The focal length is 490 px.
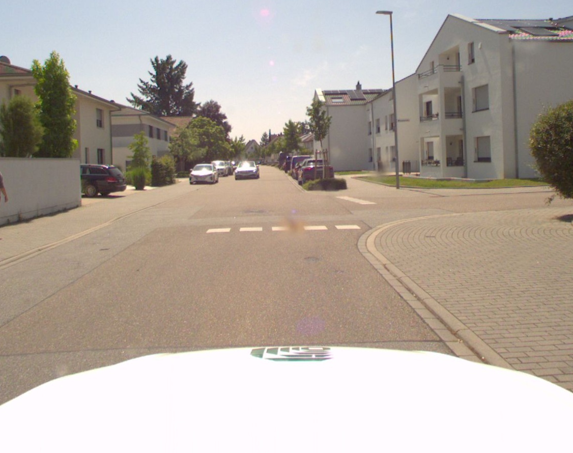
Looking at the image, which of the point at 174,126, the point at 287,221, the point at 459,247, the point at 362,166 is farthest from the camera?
the point at 174,126

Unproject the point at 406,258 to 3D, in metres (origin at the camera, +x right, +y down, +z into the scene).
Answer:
(1.79, 0.45, 7.52)

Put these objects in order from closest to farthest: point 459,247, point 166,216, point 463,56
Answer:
point 459,247 → point 166,216 → point 463,56

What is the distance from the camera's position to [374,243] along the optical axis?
880 centimetres

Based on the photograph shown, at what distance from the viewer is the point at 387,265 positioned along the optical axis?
7.18 m

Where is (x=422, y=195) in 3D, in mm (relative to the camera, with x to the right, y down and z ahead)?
(5221, -1228, 18994)

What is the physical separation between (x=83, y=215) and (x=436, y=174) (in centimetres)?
2196

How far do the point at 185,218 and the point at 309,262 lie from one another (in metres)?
6.65

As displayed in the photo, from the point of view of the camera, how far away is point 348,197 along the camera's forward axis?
19.0 metres

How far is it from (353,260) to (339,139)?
48.1 metres

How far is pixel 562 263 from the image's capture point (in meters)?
6.70

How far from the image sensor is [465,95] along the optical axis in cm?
2901

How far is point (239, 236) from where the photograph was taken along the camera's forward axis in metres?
9.66

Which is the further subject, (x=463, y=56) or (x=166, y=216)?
(x=463, y=56)

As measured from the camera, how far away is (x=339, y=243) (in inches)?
355

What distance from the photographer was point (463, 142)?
29.8 metres

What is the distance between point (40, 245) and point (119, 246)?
68.1 inches

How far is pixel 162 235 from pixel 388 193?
1179cm

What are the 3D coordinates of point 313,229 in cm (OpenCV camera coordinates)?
(56, 3, 1052)

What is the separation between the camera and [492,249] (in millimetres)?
7779

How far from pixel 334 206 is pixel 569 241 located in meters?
7.43

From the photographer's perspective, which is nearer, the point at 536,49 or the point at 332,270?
the point at 332,270

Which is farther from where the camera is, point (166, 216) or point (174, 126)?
point (174, 126)
